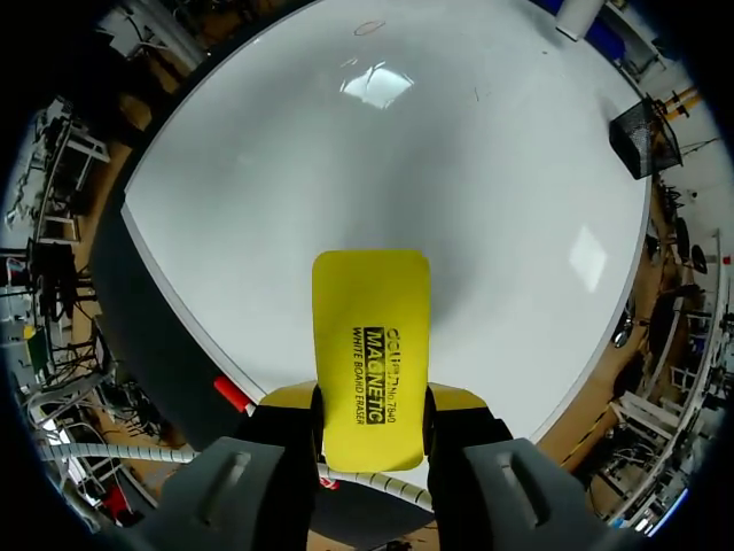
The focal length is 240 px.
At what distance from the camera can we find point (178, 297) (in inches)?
7.03

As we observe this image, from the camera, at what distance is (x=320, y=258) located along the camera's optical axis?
9.3 centimetres

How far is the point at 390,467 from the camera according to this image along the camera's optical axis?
0.282ft

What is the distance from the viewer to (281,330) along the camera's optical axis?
0.570ft

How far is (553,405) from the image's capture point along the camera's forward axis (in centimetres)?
16.5

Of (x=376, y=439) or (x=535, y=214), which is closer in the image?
(x=376, y=439)

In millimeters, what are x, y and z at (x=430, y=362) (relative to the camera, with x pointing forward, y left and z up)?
(169, -43, -60)

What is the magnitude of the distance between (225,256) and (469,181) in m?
0.207

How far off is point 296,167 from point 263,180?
3.1cm

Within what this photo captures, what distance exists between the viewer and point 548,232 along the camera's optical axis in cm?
16.4

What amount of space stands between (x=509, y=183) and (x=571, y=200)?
0.075 meters

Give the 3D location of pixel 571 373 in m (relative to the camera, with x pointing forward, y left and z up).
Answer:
(0.164, -0.195, -0.091)

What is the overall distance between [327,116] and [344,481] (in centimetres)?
33.8

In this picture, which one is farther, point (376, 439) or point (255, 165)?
point (255, 165)

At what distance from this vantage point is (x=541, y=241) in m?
0.164

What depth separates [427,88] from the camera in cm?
16.7

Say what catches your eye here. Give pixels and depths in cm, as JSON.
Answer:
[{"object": "whiteboard", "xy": [401, 150], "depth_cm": 16.9}, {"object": "eraser", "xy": [369, 346], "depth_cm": 8.9}]
